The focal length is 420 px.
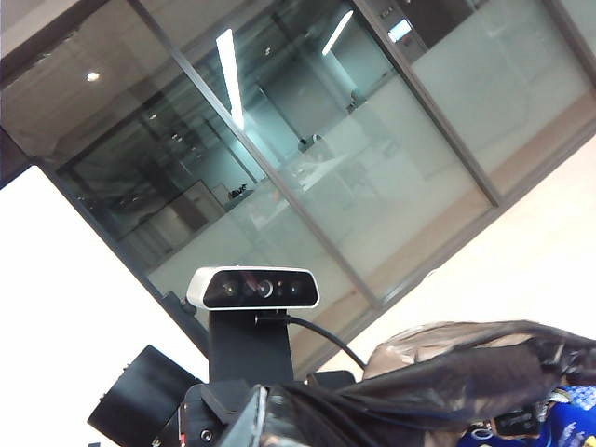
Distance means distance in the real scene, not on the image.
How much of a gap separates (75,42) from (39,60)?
0.766ft

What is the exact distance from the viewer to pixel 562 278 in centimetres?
190.7

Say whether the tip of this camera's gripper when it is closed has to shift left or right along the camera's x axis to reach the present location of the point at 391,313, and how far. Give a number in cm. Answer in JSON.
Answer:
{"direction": "right", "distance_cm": 56.4}

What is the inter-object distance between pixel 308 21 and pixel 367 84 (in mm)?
550

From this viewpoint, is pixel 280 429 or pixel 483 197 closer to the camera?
pixel 280 429

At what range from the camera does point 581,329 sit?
1.606 meters

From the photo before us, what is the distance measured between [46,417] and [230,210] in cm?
186.5

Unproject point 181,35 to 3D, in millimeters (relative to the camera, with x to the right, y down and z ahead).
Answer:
(-772, -1175, 2685)

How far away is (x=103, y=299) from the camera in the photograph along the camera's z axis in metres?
0.923

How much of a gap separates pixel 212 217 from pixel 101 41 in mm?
1265

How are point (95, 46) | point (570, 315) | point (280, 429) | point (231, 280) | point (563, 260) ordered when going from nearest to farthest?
1. point (280, 429)
2. point (231, 280)
3. point (570, 315)
4. point (563, 260)
5. point (95, 46)

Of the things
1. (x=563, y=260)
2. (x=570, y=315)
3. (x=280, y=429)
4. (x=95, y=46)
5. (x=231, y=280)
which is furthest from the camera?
(x=95, y=46)

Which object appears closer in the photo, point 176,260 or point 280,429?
point 280,429

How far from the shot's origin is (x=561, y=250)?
207.9 centimetres

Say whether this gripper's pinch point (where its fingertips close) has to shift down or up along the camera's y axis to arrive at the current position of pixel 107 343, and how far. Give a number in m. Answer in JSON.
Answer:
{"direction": "down", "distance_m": 0.225}

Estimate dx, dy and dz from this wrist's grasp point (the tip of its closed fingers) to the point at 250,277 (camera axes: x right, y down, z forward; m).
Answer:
(-0.023, -0.004, 0.163)

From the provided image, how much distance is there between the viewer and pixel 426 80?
2738 mm

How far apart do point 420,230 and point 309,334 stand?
101.7 centimetres

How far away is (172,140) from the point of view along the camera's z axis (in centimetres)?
282.3

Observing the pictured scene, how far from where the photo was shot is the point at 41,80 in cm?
258.7

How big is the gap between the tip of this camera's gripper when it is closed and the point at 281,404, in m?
0.008

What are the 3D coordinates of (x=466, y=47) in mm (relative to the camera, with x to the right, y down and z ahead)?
(1053, -1135, 2759)

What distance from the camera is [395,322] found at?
8.364ft

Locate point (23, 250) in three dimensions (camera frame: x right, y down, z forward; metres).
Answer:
(-0.589, 0.061, 0.896)

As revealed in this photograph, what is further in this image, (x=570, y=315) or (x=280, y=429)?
(x=570, y=315)

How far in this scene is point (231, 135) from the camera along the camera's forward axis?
2798mm

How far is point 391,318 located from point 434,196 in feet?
2.853
